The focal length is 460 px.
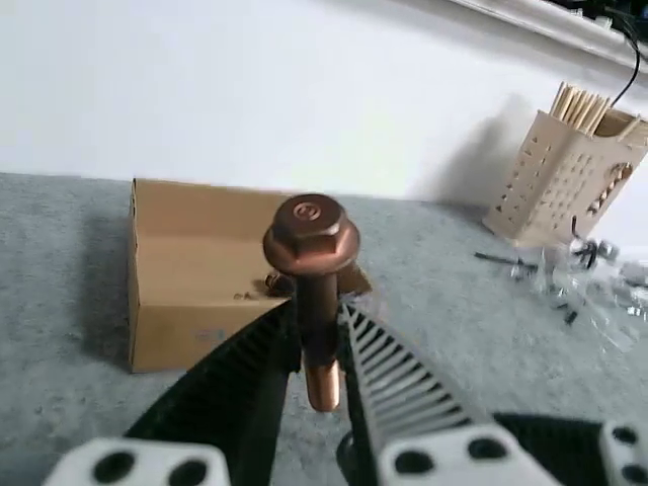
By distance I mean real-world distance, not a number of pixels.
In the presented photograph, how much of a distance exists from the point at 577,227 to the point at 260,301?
502 mm

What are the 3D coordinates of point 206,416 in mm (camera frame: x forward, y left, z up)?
(88, 23, -33)

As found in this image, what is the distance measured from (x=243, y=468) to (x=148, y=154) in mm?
408

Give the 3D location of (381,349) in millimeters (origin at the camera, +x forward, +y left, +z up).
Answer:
(100, -12, -23)

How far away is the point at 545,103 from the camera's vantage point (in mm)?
616

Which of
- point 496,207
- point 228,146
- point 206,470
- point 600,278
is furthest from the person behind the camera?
point 496,207

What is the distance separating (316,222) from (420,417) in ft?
0.136

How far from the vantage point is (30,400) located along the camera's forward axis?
0.732 feet

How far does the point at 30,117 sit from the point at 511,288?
1.550 feet

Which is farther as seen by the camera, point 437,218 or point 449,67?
point 437,218

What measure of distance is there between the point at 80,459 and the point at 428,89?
20.67 inches

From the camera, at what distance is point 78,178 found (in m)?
0.413

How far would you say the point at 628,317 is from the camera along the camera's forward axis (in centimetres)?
49.6

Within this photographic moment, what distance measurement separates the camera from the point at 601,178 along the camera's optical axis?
56.1 cm

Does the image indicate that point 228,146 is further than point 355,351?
Yes

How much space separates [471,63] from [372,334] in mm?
507

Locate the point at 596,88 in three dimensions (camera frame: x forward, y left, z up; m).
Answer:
(0.643, -0.380, 0.217)

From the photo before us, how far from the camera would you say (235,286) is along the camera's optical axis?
344 mm

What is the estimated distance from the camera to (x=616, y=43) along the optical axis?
0.579m

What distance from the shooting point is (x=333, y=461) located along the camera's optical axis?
24.3cm

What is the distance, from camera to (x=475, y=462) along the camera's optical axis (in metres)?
0.071

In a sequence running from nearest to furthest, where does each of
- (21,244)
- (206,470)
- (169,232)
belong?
(206,470) < (21,244) < (169,232)

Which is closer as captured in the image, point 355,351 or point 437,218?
point 355,351
